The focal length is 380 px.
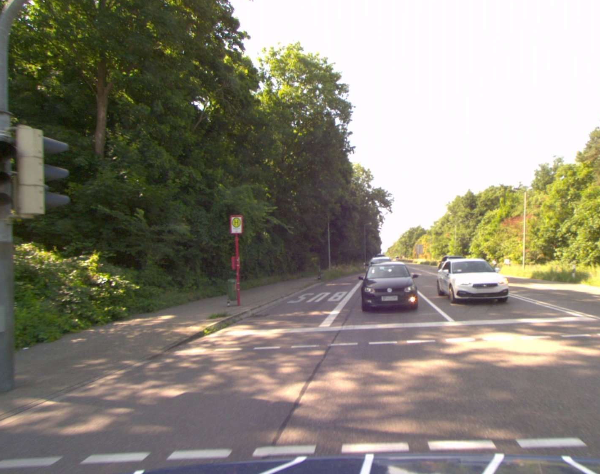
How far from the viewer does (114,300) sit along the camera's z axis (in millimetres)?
12054

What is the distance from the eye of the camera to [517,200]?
51.0 m

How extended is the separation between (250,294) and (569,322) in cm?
1387

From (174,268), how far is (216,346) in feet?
32.9

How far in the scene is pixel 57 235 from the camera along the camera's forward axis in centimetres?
1469

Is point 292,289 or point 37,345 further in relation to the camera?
point 292,289

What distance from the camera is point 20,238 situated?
16515 mm

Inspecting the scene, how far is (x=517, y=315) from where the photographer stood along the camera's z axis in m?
9.20

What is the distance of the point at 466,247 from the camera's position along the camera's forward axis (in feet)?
235

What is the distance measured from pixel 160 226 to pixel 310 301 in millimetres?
6966

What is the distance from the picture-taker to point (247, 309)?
43.1 feet

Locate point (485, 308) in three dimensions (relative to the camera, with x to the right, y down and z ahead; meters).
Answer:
(5.73, 2.18, 10.80)

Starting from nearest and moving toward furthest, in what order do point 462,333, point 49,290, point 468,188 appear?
point 462,333
point 49,290
point 468,188

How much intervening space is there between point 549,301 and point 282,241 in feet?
66.5

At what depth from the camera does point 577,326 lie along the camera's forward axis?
7.41m

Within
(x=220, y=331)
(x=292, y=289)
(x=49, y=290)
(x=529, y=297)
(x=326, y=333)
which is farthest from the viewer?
(x=292, y=289)

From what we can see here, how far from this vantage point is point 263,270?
90.7 ft

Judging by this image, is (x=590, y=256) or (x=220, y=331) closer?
(x=220, y=331)

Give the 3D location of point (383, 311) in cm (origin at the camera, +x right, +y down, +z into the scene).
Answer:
(265, 232, 1144)

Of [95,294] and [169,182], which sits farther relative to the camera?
[169,182]

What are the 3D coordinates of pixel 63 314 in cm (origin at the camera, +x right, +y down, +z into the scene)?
(-565, 197, 1066)

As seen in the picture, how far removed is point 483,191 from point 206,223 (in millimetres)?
67749

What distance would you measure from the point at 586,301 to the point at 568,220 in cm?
2589
